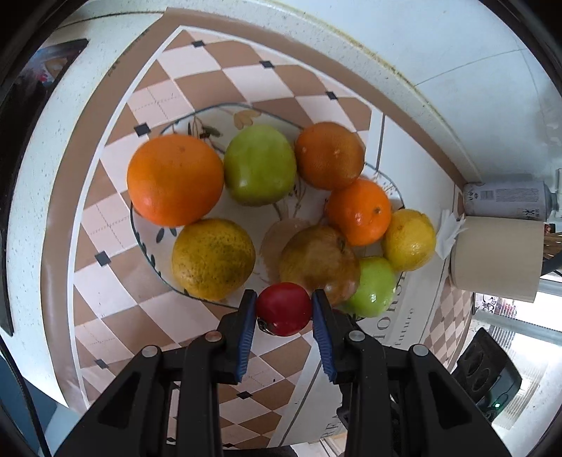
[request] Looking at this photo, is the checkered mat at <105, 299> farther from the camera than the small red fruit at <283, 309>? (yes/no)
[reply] yes
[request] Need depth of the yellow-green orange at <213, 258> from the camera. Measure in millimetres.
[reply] 115 mm
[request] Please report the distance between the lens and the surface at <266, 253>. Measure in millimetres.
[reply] 186 mm
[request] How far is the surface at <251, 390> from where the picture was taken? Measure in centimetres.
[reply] 19.8 cm
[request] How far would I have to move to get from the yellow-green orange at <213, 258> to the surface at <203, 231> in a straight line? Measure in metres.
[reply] 0.017 m
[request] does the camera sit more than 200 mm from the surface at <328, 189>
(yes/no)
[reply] no
